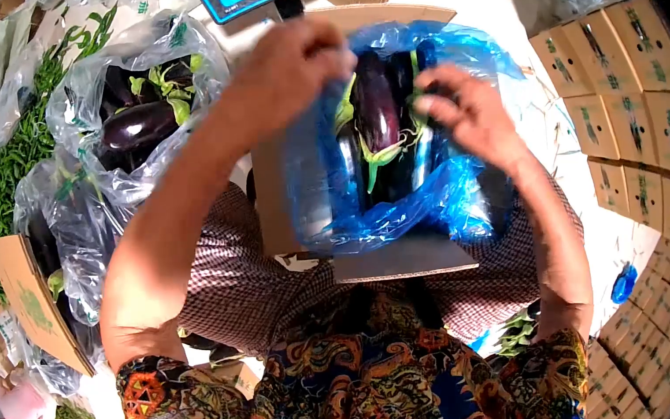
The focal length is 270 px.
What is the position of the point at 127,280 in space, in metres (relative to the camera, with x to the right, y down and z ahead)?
(-0.162, 0.054, 0.161)

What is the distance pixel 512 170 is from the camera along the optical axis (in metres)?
0.226

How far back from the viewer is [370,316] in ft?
1.184

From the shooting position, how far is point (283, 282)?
0.378 meters

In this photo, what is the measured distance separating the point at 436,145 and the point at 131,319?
1.384 ft

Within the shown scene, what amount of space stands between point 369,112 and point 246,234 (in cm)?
25.7

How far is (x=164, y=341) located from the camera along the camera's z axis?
7.62 inches

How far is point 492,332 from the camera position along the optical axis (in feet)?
2.566

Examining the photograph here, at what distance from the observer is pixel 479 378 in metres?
0.215

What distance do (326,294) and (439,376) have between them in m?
0.227

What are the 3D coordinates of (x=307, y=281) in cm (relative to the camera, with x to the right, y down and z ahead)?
(-4.1, 11.0, 40.5)

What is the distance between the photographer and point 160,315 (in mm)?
190

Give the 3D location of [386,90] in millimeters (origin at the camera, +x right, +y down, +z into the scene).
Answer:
(74, -166, 347)

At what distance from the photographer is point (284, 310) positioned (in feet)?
1.260

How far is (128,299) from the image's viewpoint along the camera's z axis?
0.162 meters
